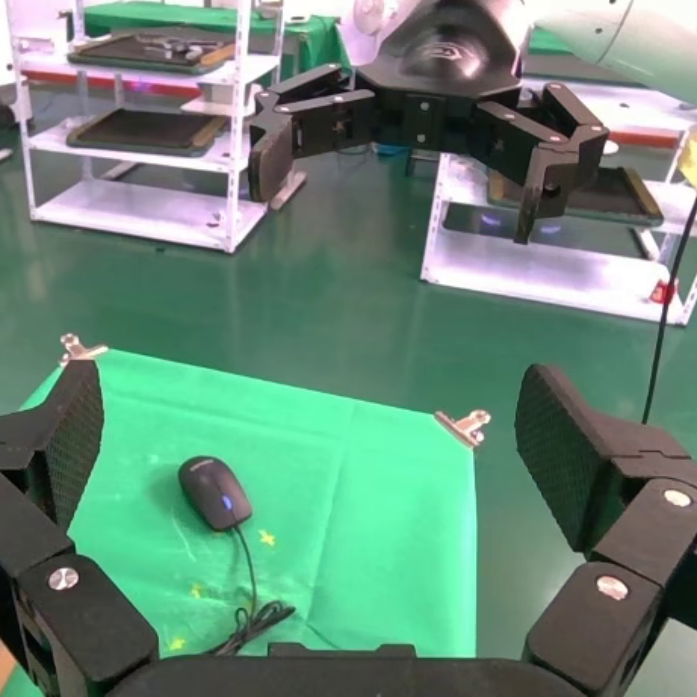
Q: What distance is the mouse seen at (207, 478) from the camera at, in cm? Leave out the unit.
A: 72.4
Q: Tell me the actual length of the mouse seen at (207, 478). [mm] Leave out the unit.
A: 90
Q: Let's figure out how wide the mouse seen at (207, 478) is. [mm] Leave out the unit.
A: 56
